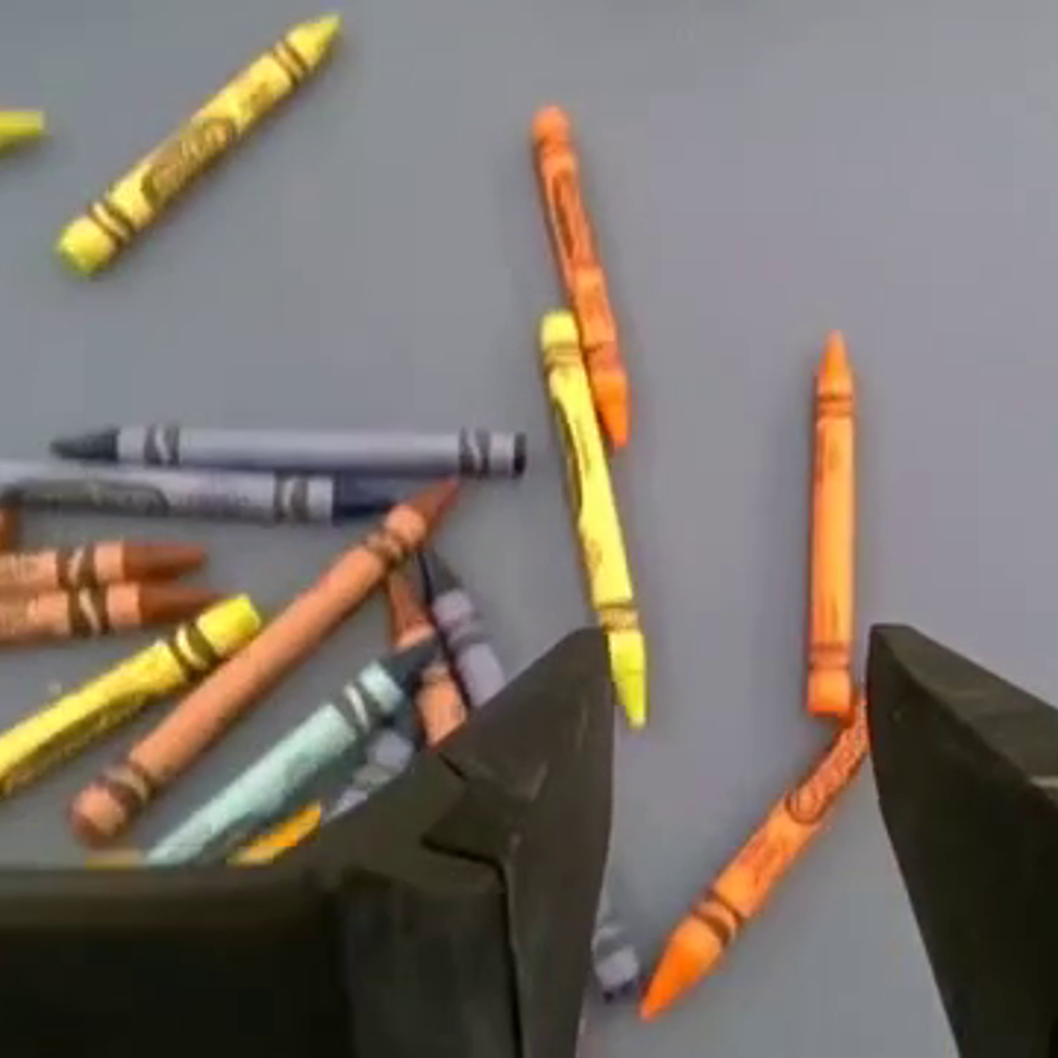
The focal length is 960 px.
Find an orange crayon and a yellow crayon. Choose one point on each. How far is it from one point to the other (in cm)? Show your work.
Orange crayon: pixel (574, 239), depth ≈ 22.4 cm
Yellow crayon: pixel (568, 383), depth ≈ 20.9 cm
Offset across the image ≈ 3.6 cm
Depth offset = 22.4 - 20.9 = 1.5 cm
Straight-line distance = sqrt(offset across the image^2 + depth offset^2) = sqrt(3.6^2 + 1.5^2) = 3.9 cm
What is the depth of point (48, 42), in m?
0.22
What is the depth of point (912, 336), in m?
0.24
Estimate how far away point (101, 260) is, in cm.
20.2
